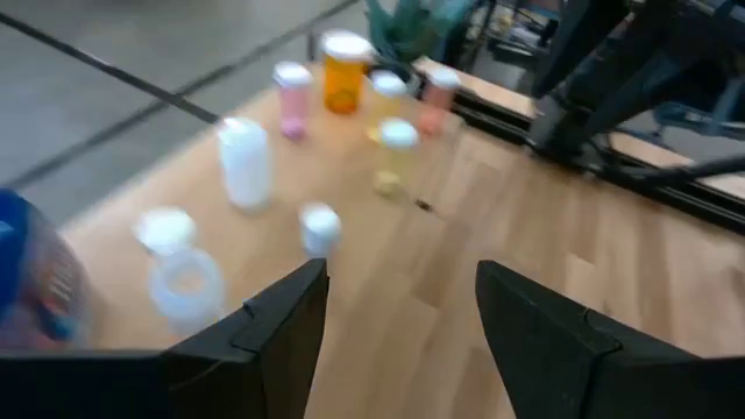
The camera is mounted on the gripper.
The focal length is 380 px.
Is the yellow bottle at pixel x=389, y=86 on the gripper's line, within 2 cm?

no

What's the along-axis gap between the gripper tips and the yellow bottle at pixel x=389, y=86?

24.1 cm

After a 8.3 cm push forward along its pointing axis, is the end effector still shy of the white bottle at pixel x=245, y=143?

yes

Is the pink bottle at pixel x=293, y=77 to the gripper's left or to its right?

left

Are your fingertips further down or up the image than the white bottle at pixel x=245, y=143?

down

